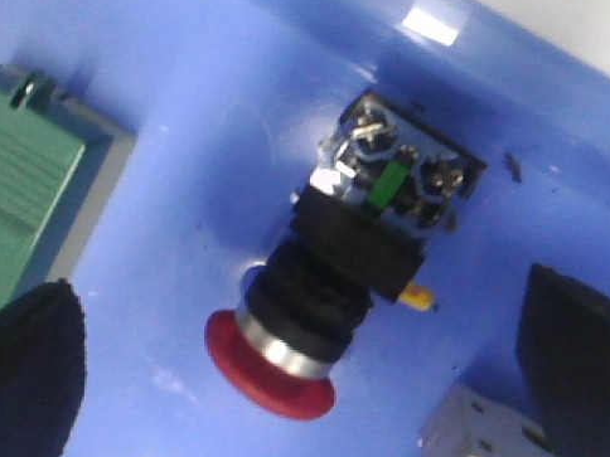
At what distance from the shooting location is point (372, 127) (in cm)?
14.9

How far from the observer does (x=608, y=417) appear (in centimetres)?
8.5

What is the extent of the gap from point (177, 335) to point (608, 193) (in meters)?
0.13

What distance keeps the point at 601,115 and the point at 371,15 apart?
5.8 centimetres

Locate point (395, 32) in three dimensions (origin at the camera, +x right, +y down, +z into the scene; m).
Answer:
(0.022, -0.047, 0.146)

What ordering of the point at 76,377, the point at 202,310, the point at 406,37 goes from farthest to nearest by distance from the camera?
the point at 202,310, the point at 406,37, the point at 76,377

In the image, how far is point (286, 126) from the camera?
0.18 metres

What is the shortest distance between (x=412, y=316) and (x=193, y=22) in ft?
0.36

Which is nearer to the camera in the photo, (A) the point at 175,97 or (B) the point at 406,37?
(B) the point at 406,37

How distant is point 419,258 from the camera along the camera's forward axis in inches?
5.98

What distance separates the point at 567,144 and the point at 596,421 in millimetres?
81

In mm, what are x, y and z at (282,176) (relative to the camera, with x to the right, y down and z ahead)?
(-7, -16, 185)

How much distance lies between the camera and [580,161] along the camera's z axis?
0.15 m

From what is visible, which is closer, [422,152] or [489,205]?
[422,152]

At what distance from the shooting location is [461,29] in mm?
141

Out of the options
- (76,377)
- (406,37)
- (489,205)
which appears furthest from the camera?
(489,205)

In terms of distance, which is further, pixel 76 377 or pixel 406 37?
pixel 406 37

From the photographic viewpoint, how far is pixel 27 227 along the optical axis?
0.17 metres

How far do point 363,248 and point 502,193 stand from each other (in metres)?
0.05

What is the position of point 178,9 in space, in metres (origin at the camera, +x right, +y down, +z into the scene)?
(-0.038, -0.065, 0.180)

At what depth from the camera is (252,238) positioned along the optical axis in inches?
7.50

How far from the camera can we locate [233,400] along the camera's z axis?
201 millimetres
